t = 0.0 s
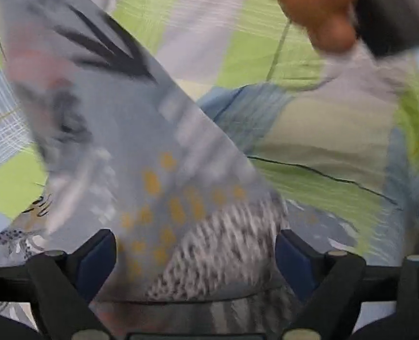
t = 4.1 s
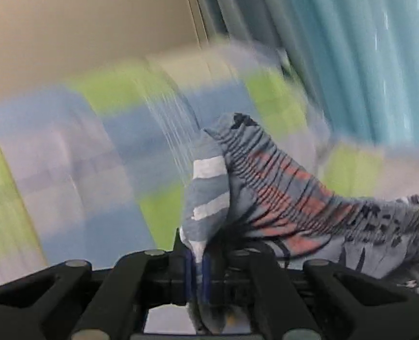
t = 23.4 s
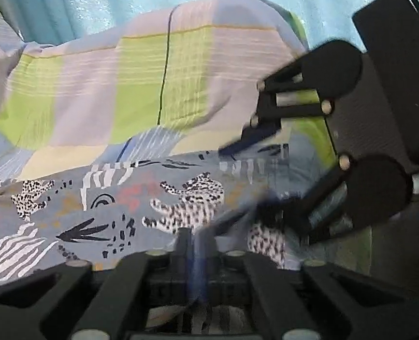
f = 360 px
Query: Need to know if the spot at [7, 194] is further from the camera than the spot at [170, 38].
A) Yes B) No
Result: B
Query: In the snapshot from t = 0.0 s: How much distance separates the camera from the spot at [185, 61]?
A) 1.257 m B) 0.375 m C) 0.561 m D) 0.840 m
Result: C
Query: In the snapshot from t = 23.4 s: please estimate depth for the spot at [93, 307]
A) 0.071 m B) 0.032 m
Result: A
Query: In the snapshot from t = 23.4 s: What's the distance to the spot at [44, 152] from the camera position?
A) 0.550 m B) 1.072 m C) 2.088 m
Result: A
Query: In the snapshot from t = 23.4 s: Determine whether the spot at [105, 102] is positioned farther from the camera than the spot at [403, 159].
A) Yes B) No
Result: A
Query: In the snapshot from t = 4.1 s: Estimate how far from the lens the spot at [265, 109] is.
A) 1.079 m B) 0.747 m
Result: B
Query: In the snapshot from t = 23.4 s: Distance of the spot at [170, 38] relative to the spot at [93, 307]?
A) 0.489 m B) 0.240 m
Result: A
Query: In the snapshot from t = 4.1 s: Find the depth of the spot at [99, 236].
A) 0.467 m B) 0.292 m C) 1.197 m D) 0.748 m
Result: A
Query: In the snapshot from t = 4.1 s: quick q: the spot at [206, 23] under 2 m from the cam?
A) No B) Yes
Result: B
